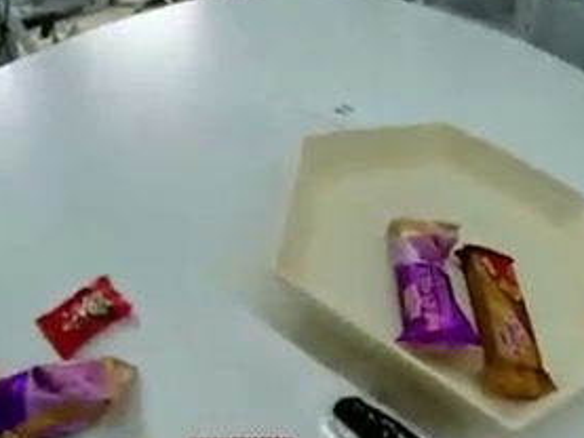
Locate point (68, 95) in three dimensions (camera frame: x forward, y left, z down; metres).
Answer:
(0.406, 0.220, -0.138)

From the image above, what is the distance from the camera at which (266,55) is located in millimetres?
480

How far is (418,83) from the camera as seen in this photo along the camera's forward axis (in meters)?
0.446

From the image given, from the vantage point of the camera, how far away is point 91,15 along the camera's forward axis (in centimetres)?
390.1

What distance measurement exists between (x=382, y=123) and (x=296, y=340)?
0.748 feet

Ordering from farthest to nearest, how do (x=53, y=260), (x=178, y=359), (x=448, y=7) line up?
(x=448, y=7) → (x=53, y=260) → (x=178, y=359)

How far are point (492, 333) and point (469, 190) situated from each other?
12.9 cm

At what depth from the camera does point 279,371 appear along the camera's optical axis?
0.589ft

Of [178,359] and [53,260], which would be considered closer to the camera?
[178,359]

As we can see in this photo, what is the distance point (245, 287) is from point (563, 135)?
386 millimetres

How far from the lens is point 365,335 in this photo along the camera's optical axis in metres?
0.171

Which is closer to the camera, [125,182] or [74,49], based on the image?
[125,182]

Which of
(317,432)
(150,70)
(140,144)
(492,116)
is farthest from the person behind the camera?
(150,70)

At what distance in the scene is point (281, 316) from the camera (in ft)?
0.663

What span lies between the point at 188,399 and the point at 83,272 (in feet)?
0.322

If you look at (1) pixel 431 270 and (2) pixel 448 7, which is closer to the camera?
(1) pixel 431 270

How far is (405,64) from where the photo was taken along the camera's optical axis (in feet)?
1.615

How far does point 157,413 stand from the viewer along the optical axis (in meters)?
0.160

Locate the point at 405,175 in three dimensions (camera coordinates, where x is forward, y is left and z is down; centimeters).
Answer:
(28.8, -7.5, -3.0)

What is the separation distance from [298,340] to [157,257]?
0.089m

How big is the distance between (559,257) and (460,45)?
469mm

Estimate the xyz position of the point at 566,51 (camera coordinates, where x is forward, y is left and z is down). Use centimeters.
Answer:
(74.5, -55.8, -37.5)

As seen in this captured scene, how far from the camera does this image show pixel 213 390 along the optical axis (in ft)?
0.559
